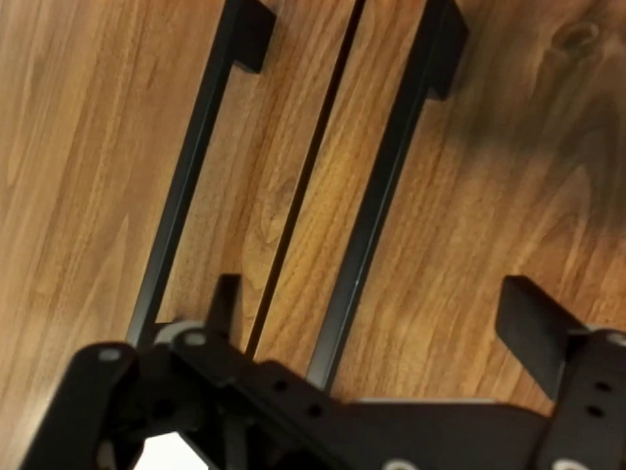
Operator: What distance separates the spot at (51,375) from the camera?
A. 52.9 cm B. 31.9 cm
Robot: B.
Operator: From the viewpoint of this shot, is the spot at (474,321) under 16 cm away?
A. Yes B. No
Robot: B.
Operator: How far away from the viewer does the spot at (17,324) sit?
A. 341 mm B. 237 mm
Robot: A.
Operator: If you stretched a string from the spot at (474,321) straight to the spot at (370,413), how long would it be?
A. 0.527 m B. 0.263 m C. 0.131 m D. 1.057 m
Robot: C.
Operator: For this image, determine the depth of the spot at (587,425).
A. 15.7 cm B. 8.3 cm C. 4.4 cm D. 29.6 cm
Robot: B.
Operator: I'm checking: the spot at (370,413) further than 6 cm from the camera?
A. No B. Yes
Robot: B.
